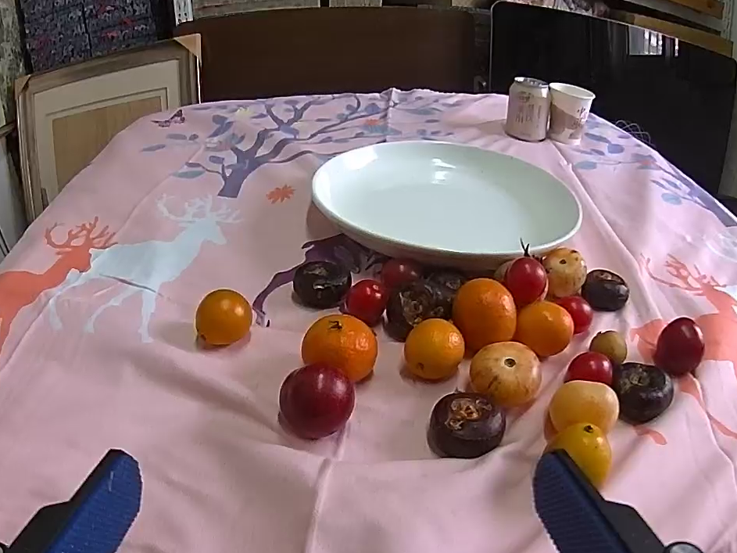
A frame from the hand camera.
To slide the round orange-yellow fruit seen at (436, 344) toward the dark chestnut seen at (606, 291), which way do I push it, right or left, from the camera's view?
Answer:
Right.
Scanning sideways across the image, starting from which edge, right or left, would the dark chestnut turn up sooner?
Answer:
Right.
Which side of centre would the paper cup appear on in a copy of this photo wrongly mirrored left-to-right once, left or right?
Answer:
Left.
